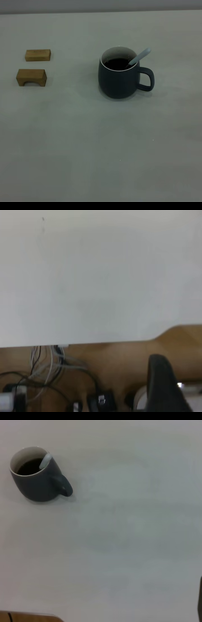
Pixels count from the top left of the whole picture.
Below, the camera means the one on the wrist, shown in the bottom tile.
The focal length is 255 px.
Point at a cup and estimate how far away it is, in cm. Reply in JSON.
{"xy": [35, 485], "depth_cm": 56.4}
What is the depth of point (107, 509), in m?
0.624
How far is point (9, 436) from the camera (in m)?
0.736
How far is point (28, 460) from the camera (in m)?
0.592
